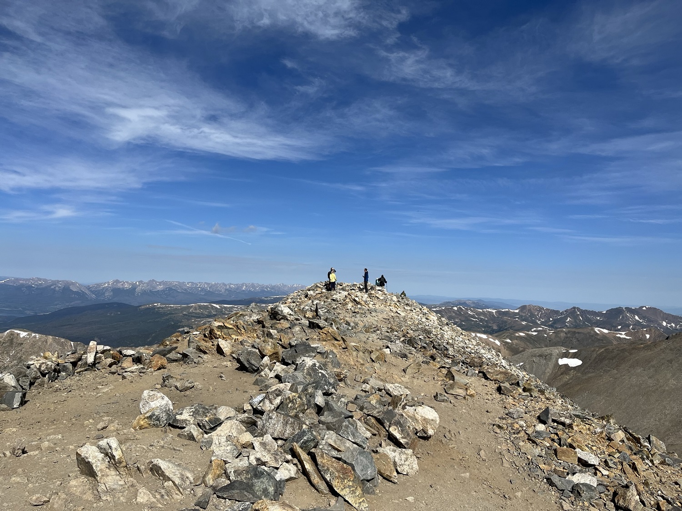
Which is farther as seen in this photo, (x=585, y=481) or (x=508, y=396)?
(x=508, y=396)

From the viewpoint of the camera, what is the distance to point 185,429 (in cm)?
1194

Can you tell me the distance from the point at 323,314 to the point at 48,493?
2360 cm

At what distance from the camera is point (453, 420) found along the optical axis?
17.7 m

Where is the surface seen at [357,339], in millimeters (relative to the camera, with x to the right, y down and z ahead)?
(1177, 6169, 27188)

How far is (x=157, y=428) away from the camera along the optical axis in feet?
39.6

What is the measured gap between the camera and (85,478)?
8.82m

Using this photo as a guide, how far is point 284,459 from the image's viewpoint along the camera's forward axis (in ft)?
36.0

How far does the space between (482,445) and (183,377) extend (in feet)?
46.1

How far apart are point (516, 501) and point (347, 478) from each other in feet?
23.0

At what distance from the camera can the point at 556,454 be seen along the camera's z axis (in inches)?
635

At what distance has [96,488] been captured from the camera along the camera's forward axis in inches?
341

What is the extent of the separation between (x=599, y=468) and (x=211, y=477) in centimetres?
1568

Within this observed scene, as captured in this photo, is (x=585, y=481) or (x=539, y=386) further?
(x=539, y=386)

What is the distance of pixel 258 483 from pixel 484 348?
1351 inches

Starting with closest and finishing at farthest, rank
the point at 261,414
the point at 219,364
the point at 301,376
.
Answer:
the point at 261,414 → the point at 301,376 → the point at 219,364

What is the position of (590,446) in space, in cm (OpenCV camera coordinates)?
(1165, 894, 1741)

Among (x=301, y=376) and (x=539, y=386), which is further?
(x=539, y=386)

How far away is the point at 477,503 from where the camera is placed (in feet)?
41.2

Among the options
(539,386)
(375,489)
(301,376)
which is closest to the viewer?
(375,489)

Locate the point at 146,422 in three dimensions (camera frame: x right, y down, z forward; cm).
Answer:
(-629, 540, 1204)

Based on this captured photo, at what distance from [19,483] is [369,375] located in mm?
15613

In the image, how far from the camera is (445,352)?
2933cm
